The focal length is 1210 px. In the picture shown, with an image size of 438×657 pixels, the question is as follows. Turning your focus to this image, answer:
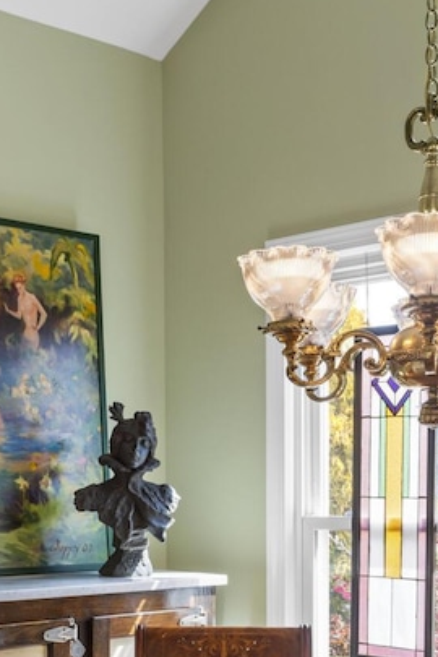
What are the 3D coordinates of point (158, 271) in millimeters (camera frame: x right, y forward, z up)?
(-249, 4958, 226)

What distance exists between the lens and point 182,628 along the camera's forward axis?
351 cm

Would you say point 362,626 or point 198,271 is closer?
point 362,626

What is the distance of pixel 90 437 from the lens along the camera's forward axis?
14.7ft

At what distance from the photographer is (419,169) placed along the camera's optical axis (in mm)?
4158

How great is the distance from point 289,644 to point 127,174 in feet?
7.09

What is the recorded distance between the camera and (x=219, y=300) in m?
4.73

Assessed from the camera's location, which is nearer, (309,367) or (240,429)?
(309,367)

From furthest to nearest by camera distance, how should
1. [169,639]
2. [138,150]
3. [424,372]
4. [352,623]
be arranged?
1. [138,150]
2. [352,623]
3. [169,639]
4. [424,372]

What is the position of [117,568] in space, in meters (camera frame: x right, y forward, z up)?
(-0.35, 4.10, -0.83)

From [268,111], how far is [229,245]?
0.51m

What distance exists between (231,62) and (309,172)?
0.62 m

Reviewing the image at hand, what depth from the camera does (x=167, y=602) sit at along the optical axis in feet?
13.3

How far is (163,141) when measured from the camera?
5.05 metres

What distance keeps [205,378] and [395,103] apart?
1255 mm

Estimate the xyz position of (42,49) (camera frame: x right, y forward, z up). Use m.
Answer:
(-0.66, 4.67, 1.04)

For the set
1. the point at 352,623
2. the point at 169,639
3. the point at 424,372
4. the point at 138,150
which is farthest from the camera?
the point at 138,150

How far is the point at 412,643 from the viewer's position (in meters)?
3.93

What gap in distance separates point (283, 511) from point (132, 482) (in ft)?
2.02

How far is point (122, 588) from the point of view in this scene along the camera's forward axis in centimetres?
390

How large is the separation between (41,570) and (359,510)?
3.77ft

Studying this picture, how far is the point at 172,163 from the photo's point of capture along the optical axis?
5.00m

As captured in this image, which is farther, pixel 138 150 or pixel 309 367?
pixel 138 150
